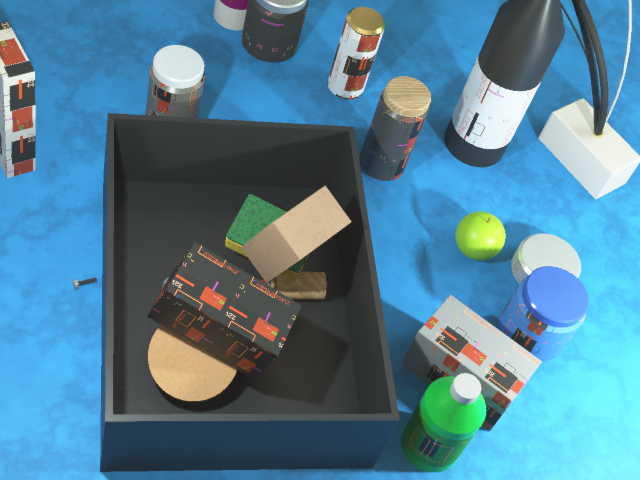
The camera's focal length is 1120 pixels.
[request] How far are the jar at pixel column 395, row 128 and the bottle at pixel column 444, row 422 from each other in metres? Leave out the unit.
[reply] 0.41
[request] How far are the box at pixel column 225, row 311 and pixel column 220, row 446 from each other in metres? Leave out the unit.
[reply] 0.14
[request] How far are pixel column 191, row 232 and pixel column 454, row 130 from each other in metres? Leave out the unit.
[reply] 0.40
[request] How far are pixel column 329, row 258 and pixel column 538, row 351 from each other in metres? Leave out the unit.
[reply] 0.28
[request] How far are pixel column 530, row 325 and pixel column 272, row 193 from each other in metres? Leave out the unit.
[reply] 0.37
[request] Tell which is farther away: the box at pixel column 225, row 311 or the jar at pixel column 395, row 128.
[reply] jar
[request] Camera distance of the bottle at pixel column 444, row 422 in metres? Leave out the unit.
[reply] 1.19
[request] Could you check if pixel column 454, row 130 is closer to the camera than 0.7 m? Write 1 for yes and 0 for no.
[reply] 0
